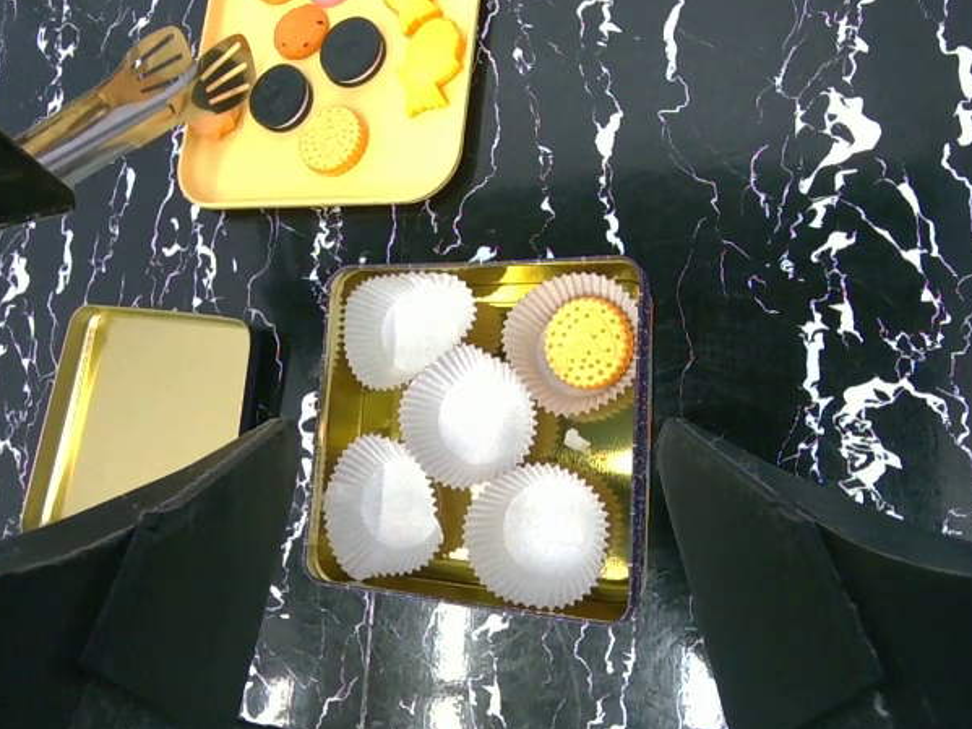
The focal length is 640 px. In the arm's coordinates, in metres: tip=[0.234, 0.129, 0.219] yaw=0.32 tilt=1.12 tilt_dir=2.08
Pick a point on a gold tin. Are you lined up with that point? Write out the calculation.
Gold tin: pixel (150, 382)
Where the gripper would land if it went straight down: (614, 464)
Offset right in the image ≈ -0.325 m
Offset up in the image ≈ 0.062 m
Image right, in the arm's axes = (cos(yaw), sin(yaw)) = (cos(0.32), sin(0.32)) = (0.949, 0.315)
Image up, in the arm's axes = (-sin(yaw), cos(yaw)) = (-0.315, 0.949)
Move = offset right · image right + offset up · image up = -0.325 · (0.949, 0.315) + 0.062 · (-0.315, 0.949) = (-0.328, -0.044) m
New position = tip + move = (0.234, 0.129) + (-0.328, -0.044) = (-0.094, 0.085) m
Distance to move = √((-0.328)² + (-0.044)²) = 0.331 m
Lined up (within 0.02 m)? 0.331 ≥ 0.02, so no
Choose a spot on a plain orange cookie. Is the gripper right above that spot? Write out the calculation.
Plain orange cookie: pixel (586, 341)
Where the gripper would land if it went straight down: (614, 464)
Offset right in the image ≈ -0.010 m
Offset up in the image ≈ 0.063 m
Image right, in the arm's axes = (cos(yaw), sin(yaw)) = (cos(0.32), sin(0.32)) = (0.949, 0.315)
Image up, in the arm's axes = (-sin(yaw), cos(yaw)) = (-0.315, 0.949)
Move = offset right · image right + offset up · image up = -0.010 · (0.949, 0.315) + 0.063 · (-0.315, 0.949) = (-0.029, 0.057) m
New position = tip + move = (0.234, 0.129) + (-0.029, 0.057) = (0.205, 0.186) m
Distance to move = √((-0.029)² + 0.057²) = 0.064 m
Lined up (within 0.02 m)? 0.064 ≥ 0.02, so no
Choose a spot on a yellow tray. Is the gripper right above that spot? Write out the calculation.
Yellow tray: pixel (252, 168)
Where the gripper would land if it went straight down: (614, 464)
Offset right in the image ≈ -0.242 m
Offset up in the image ≈ 0.210 m
Image right, in the arm's axes = (cos(yaw), sin(yaw)) = (cos(0.32), sin(0.32)) = (0.949, 0.315)
Image up, in the arm's axes = (-sin(yaw), cos(yaw)) = (-0.315, 0.949)
Move = offset right · image right + offset up · image up = -0.242 · (0.949, 0.315) + 0.210 · (-0.315, 0.949) = (-0.296, 0.123) m
New position = tip + move = (0.234, 0.129) + (-0.296, 0.123) = (-0.062, 0.252) m
Distance to move = √((-0.296)² + 0.123²) = 0.321 m
Lined up (within 0.02 m)? 0.321 ≥ 0.02, so no
